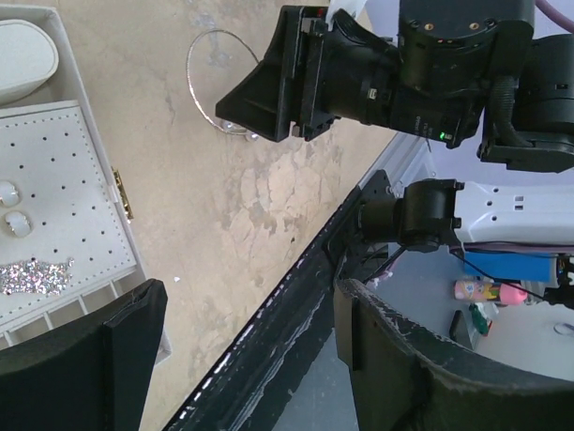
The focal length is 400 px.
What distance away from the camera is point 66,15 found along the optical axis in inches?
11.99

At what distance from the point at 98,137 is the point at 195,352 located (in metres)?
0.232

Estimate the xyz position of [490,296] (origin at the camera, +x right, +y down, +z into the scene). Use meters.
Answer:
(0.407, 0.162, 0.814)

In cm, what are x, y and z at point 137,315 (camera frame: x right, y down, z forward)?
(-4.3, 2.8, 11.3)

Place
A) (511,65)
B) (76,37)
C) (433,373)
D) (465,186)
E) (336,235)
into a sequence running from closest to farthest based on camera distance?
1. (433,373)
2. (511,65)
3. (76,37)
4. (465,186)
5. (336,235)

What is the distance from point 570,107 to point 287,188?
0.307 metres

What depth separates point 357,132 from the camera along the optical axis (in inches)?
24.48

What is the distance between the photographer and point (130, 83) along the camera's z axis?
34.3 cm

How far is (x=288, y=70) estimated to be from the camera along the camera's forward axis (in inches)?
11.36

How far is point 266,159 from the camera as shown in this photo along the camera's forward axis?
1.533 ft

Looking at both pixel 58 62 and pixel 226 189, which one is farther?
pixel 226 189

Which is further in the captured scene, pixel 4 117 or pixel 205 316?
pixel 205 316

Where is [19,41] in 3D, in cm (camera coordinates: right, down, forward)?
(-14.0, -9.0, 20.5)

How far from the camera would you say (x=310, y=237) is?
523mm

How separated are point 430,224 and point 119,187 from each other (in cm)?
36.7

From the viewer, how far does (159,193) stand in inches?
14.20

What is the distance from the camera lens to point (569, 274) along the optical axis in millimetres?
1234

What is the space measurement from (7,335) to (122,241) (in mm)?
77

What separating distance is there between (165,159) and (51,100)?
13.7cm

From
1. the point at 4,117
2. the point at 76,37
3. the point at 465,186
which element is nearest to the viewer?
the point at 4,117

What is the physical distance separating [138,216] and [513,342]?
2999 millimetres

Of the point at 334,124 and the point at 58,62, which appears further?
the point at 334,124

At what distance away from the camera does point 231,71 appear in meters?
0.431
